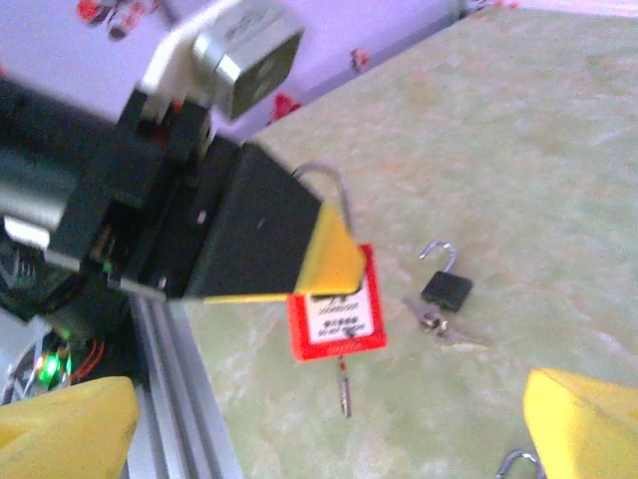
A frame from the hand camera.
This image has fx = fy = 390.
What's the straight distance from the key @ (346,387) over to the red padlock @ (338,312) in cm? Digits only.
14.8

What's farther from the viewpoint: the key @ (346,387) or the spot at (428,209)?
spot at (428,209)

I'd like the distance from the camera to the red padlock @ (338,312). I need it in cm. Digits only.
16.1

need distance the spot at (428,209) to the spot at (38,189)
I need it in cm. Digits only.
33.8

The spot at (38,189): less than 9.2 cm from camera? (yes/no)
no

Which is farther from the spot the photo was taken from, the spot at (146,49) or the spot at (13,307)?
spot at (146,49)

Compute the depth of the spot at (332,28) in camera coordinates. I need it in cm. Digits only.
69.3

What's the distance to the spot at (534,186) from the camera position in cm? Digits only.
37.4

